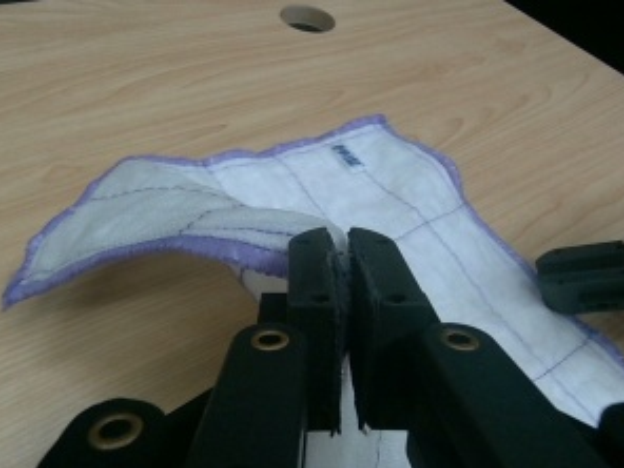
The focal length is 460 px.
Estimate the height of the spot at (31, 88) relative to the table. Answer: about 0.0 cm
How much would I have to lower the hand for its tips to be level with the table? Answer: about 9.5 cm
